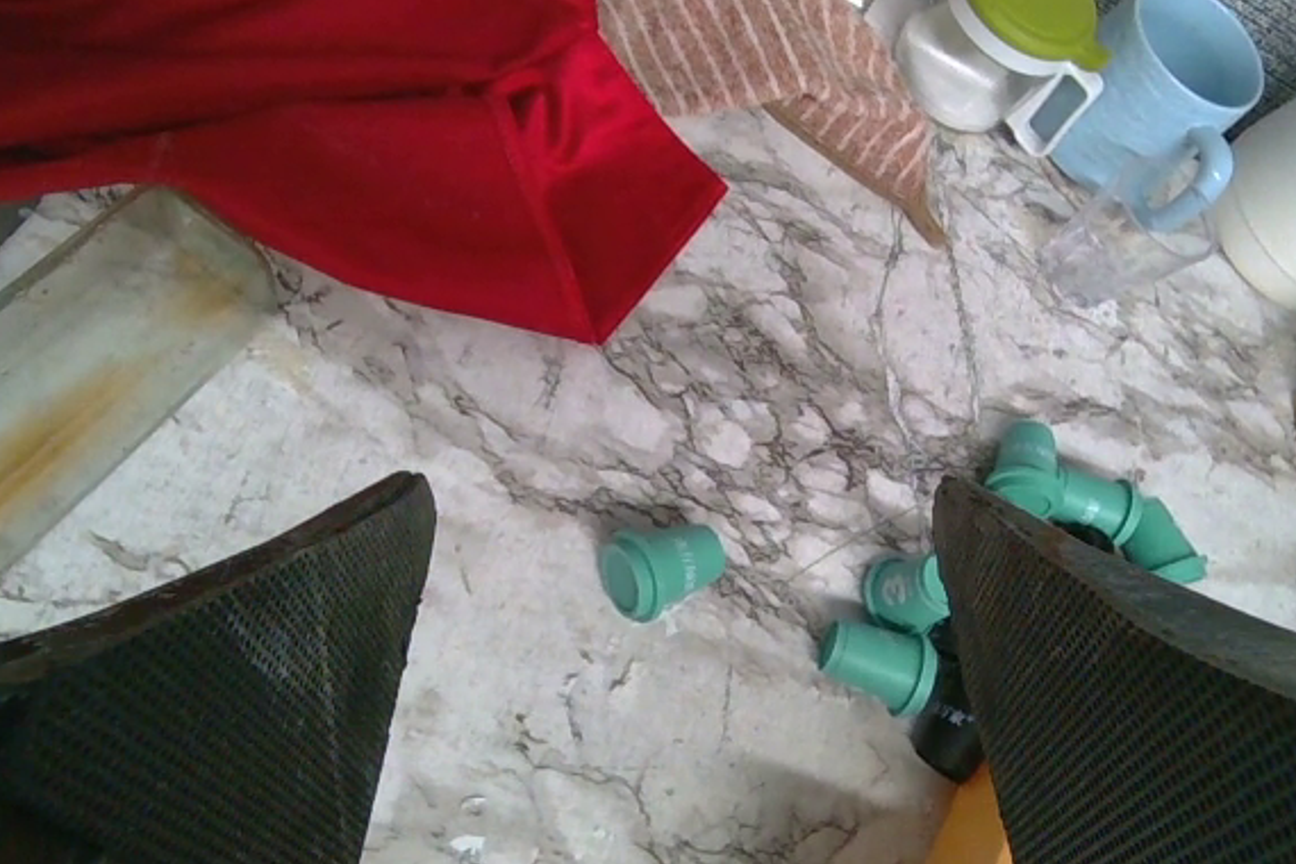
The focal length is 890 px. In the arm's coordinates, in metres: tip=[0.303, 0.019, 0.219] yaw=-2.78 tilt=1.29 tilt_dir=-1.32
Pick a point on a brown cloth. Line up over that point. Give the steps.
Brown cloth: pixel (717, 19)
Going straight down, the gripper lands at: (479, 636)
Error right in the image ≈ 0.085 m
Error up in the image ≈ 0.294 m
Image right, in the arm's axes = (cos(yaw), sin(yaw)) = (cos(-2.78), sin(-2.78)) = (-0.935, -0.354)
Image up, in the arm's axes = (-sin(yaw), cos(yaw)) = (0.354, -0.935)
Move = error right · image right + error up · image up = 0.085 · (-0.935, -0.354) + 0.294 · (0.354, -0.935) = (0.025, -0.305) m
Goal = tip + move = (0.303, 0.019) + (0.025, -0.305) = (0.328, -0.286) m
Length of the move = √(0.025² + (-0.305)²) = 0.306 m
Lined up before moving (within 0.02 m)? 0.306 ≥ 0.02, so no
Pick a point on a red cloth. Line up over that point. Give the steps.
Red cloth: pixel (246, 23)
Going straight down, the gripper lands at: (479, 636)
Error right in the image ≈ -0.123 m
Error up in the image ≈ 0.250 m
Image right, in the arm's axes = (cos(yaw), sin(yaw)) = (cos(-2.78), sin(-2.78)) = (-0.935, -0.354)
Image up, in the arm's axes = (-sin(yaw), cos(yaw)) = (0.354, -0.935)
Move = error right · image right + error up · image up = -0.123 · (-0.935, -0.354) + 0.250 · (0.354, -0.935) = (0.204, -0.190) m
Goal = tip + move = (0.303, 0.019) + (0.204, -0.190) = (0.507, -0.171) m
Length of the move = √(0.204² + (-0.190)²) = 0.279 m
Lined up before moving (within 0.02 m)? 0.279 ≥ 0.02, so no
